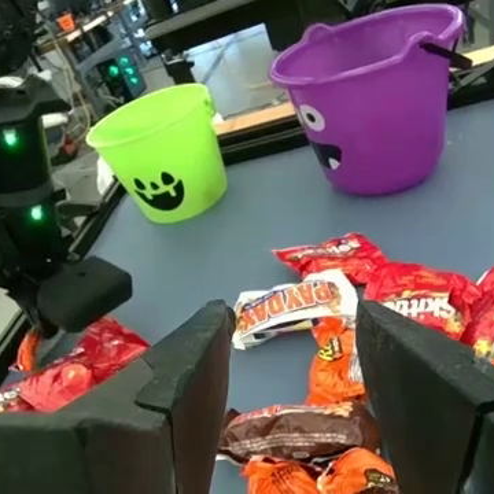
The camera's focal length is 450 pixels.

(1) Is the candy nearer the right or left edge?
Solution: Right.
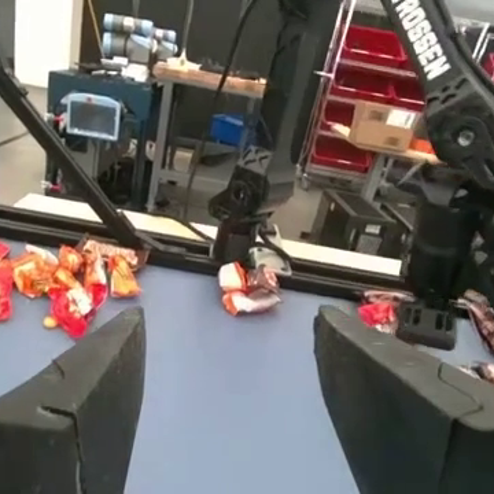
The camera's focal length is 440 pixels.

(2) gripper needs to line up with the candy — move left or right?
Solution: Left.
